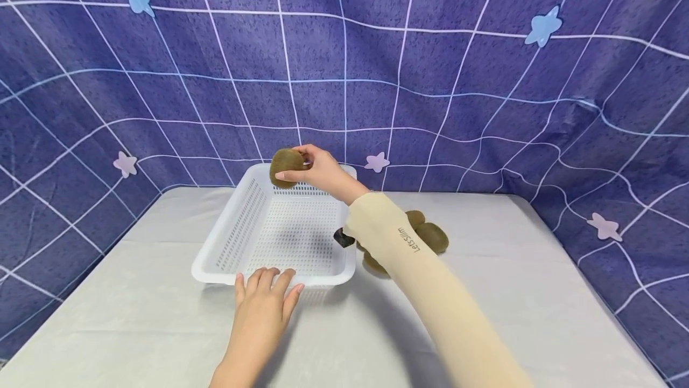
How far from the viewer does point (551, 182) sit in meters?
0.57

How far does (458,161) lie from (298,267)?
460mm

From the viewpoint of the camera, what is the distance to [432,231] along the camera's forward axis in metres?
0.55

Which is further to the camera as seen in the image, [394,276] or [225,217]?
[225,217]

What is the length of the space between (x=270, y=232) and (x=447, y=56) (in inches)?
20.54

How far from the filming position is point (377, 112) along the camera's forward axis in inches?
21.23

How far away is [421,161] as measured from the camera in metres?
0.63

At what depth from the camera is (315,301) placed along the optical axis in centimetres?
47.2

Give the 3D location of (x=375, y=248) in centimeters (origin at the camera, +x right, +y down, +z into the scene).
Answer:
(3.1, 7.8, 33.0)

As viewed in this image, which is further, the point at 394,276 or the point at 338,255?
the point at 338,255

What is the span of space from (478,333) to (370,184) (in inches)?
18.15

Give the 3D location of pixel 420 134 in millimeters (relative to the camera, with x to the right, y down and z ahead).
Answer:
(157, -149, 581)

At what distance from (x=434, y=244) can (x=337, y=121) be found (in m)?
0.35

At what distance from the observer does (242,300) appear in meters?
0.36

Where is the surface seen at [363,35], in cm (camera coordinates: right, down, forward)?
(2.0, -28.6, 41.6)

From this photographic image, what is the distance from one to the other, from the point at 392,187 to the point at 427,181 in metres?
0.10

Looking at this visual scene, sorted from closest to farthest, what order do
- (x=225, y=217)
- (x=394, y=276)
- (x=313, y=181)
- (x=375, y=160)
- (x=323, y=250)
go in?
1. (x=394, y=276)
2. (x=313, y=181)
3. (x=225, y=217)
4. (x=323, y=250)
5. (x=375, y=160)

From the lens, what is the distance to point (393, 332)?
43.8 centimetres

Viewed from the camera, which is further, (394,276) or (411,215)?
(411,215)

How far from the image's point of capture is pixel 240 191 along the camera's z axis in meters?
0.57

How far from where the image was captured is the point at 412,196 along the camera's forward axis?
72.2cm

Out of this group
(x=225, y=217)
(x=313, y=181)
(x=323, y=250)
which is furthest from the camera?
(x=323, y=250)

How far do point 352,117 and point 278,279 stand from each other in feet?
1.23
